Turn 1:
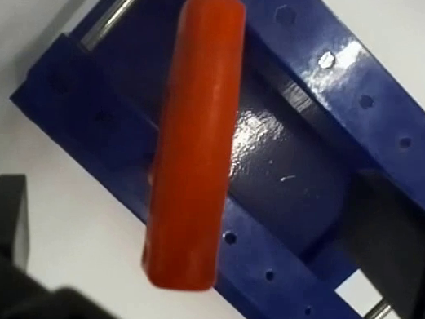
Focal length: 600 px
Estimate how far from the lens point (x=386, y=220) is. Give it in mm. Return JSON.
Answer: {"result_mm": 151}
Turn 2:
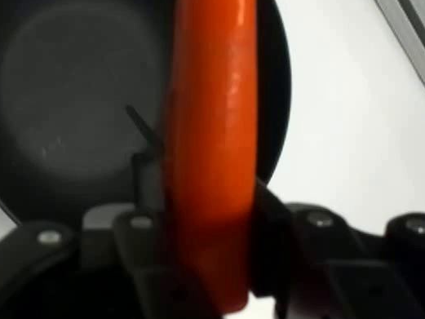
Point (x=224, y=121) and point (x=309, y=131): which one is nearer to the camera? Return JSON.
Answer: {"result": "point (x=224, y=121)"}
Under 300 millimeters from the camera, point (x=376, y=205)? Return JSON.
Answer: {"result": false}
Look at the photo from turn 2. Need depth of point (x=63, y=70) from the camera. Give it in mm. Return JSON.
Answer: {"result_mm": 296}
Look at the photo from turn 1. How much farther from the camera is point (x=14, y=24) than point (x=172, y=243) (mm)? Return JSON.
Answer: {"result_mm": 106}
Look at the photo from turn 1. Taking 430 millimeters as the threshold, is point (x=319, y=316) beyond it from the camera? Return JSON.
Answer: {"result": false}
